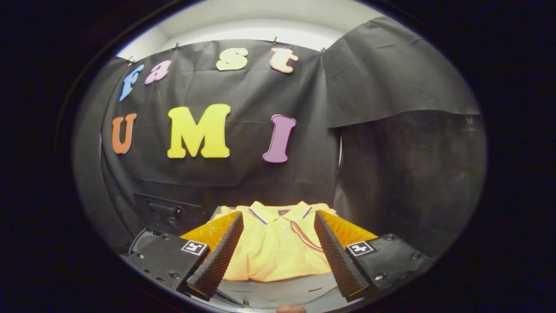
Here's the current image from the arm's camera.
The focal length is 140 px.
Question: Calculate the distance from the folded yellow polo shirt at pixel [274, 248] to pixel [274, 139]. Answer in cm.
Answer: Approximately 59.5 centimeters.

Question: Please compute the straight-line distance between pixel [289, 180] and pixel [187, 176]. Answer in cm.
Answer: Approximately 56.1 centimeters.

Question: Identify whichever of the folded yellow polo shirt at pixel [274, 248] and pixel [304, 102] lies farther from the camera.
Answer: Pixel [304, 102].

Question: dist pixel [284, 243] to pixel [304, 102]? Answer in cm.
Answer: Approximately 77.5 centimeters.

Question: Distance from camera: which is greater, pixel [284, 243] or pixel [274, 139]?
Answer: Pixel [274, 139].

Question: Determine whether pixel [340, 137] is located at a distance greater than 100 centimeters from the camera.
Answer: No.

Question: I want to know how far pixel [187, 176] is from the camera. Answer in cm.
Answer: Approximately 61.5 centimeters.

Question: the depth at pixel [292, 55]? Answer in cm.
Answer: Approximately 70.3 centimeters.

